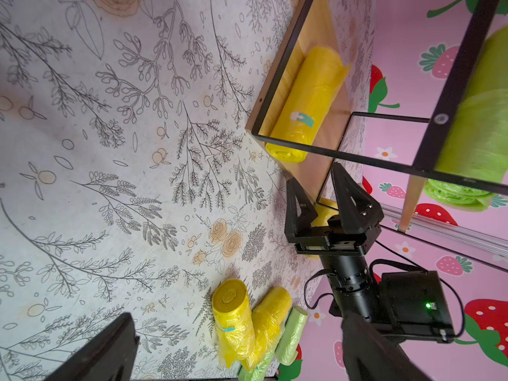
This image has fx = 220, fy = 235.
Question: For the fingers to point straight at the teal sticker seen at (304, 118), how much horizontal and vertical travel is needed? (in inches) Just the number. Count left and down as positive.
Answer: (-2.9, -2.1)

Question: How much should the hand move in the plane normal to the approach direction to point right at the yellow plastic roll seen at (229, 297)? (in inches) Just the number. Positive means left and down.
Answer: (0.7, 5.9)

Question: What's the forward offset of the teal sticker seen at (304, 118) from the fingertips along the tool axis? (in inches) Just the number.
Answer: 7.9

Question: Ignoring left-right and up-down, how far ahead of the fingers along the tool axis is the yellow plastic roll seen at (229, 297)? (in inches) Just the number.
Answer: 5.4

